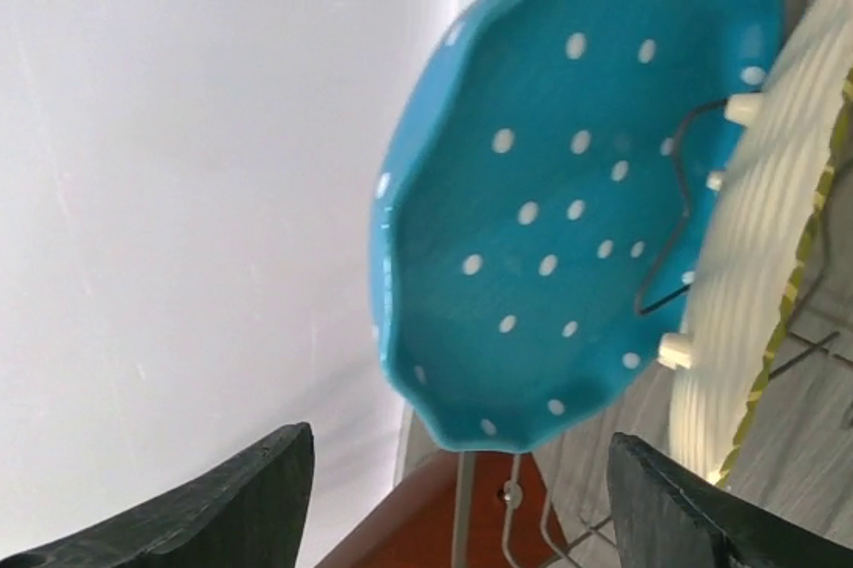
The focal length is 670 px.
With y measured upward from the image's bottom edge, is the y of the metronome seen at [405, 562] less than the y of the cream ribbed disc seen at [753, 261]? yes
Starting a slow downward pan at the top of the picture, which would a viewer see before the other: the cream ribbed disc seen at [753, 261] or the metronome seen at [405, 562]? the cream ribbed disc
